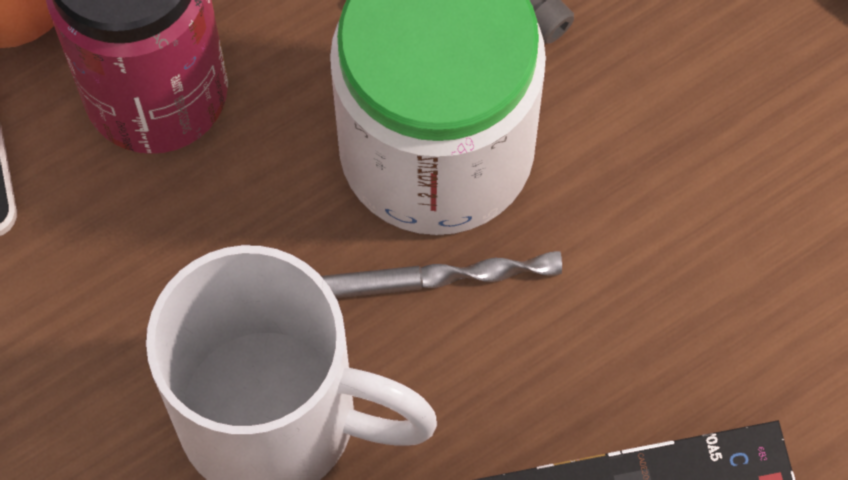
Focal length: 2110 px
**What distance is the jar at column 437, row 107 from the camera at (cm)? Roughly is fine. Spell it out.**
Eighty centimetres.

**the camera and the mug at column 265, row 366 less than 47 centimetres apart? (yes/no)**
No.

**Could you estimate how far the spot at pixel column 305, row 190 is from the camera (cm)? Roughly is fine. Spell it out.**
Ninety-one centimetres.

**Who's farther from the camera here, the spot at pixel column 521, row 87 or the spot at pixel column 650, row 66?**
The spot at pixel column 650, row 66.

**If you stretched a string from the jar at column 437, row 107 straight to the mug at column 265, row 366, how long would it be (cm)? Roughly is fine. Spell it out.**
Fifteen centimetres.

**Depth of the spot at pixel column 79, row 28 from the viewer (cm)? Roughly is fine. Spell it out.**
Eighty-one centimetres.

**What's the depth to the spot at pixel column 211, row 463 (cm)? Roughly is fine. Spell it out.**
Eighty-two centimetres.

